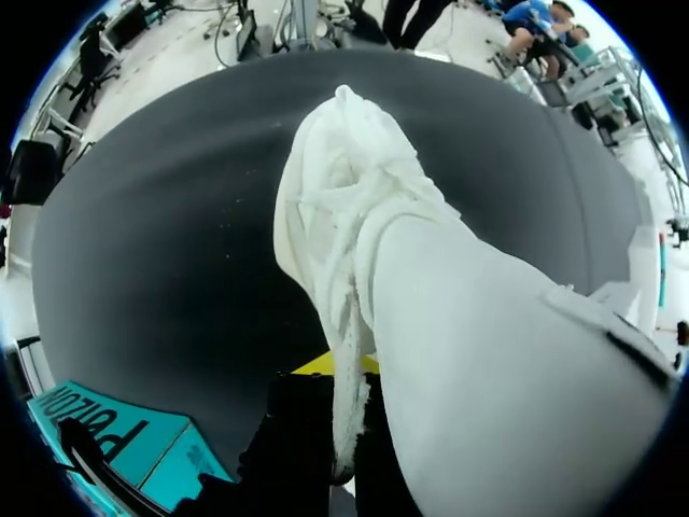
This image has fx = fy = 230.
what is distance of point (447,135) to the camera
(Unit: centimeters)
18.5
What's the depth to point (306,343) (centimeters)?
16.9
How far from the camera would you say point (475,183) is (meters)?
0.187
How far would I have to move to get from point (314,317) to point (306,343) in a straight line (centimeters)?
2.2
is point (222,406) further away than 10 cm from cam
Yes.
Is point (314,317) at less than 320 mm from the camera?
Yes.
